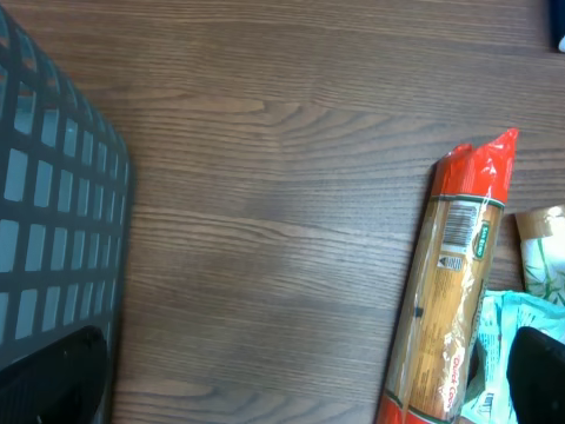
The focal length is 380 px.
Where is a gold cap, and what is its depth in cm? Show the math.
Pixel: (547, 222)
Edges: (545, 207), (550, 235)
Apparent size = √((550 - 545)² + (235 - 207)²) = 28 px
Actual size ≈ 2.5 cm
Depth = focal length × actual size / apparent size = 380 × 2.5 / 28 = 33.9 cm
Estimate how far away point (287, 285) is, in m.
0.365
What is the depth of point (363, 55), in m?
0.396
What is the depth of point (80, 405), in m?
0.084
